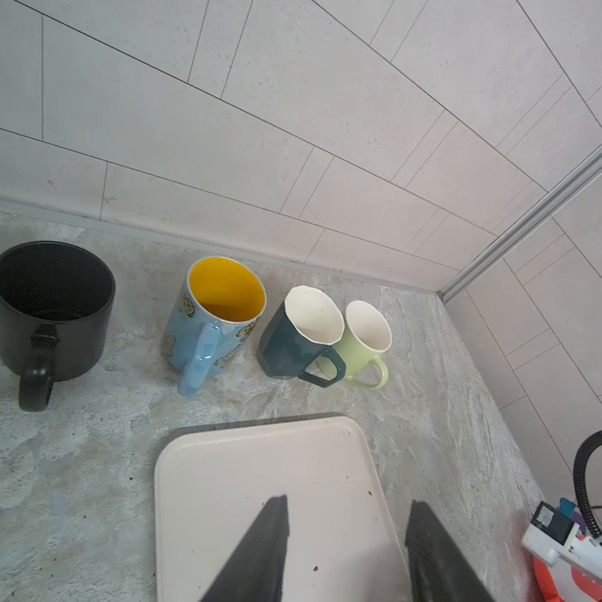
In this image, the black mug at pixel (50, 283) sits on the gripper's left.
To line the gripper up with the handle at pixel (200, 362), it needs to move 13.4 centimeters to the left.
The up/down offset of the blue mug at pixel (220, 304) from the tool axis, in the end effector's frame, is 7.8 centimeters down.
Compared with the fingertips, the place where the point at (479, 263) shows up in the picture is higher.
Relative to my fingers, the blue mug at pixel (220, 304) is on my left.
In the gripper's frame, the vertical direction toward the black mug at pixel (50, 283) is down.
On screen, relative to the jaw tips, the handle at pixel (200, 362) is higher.
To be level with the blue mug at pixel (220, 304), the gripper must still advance 31.2 centimeters.
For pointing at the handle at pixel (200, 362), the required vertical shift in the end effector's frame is down.
